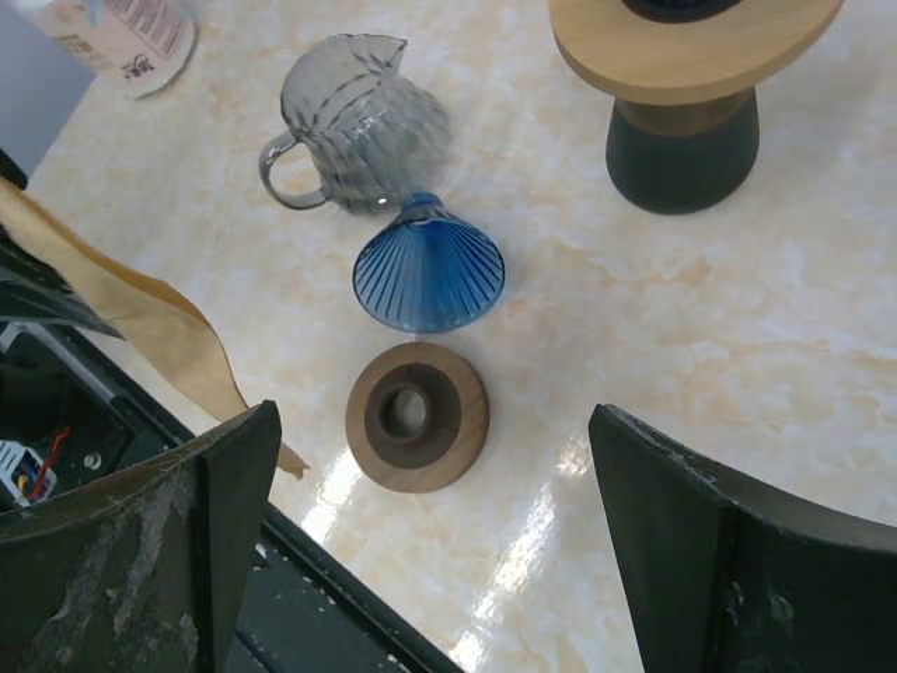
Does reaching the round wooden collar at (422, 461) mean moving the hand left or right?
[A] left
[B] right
[A]
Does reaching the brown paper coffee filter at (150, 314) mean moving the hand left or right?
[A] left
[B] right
[A]
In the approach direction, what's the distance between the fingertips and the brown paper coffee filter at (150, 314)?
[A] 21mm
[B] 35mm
[B]
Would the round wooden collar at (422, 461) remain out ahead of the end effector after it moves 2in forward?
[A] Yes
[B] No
[A]
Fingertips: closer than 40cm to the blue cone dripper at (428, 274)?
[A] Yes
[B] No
[A]
